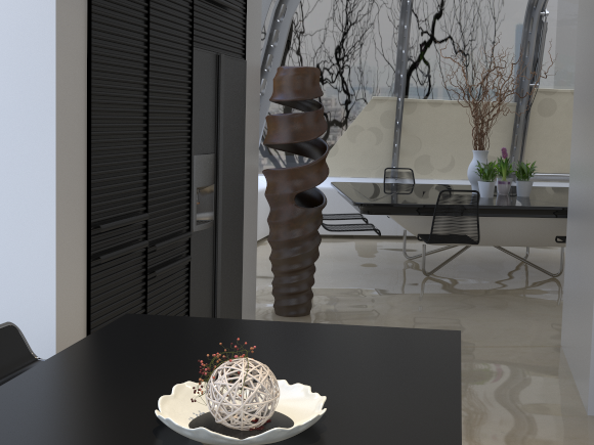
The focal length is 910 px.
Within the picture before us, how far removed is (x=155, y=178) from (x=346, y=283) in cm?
407

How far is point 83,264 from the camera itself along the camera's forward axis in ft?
11.6

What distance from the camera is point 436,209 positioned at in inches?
292

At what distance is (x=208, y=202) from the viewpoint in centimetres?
509

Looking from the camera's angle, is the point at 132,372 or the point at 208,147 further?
the point at 208,147

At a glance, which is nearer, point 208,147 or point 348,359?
point 348,359

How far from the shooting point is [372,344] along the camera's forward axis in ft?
8.08

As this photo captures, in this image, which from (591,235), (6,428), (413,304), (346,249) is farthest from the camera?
(346,249)

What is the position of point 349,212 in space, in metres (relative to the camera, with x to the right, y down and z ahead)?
(0.64, -0.12, 11.01)

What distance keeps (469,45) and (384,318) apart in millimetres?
5319

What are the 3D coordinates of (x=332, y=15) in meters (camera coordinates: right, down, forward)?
(0.42, -2.45, 10.73)

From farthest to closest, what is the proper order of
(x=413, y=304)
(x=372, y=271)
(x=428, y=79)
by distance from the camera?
(x=428, y=79) > (x=372, y=271) > (x=413, y=304)

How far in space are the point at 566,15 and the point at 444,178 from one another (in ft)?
8.25

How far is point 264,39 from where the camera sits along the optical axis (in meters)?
10.6

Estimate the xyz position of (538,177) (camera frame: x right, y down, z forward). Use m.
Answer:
(3.11, -0.58, 11.48)

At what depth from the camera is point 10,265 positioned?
3360mm

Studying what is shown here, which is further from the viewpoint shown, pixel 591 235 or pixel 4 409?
pixel 591 235

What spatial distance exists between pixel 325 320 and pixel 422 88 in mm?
5275

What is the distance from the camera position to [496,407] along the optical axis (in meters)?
4.64

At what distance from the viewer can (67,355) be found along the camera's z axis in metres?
2.32

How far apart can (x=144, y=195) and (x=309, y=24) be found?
7059 mm

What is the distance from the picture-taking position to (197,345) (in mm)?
2436

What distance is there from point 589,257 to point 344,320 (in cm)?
232
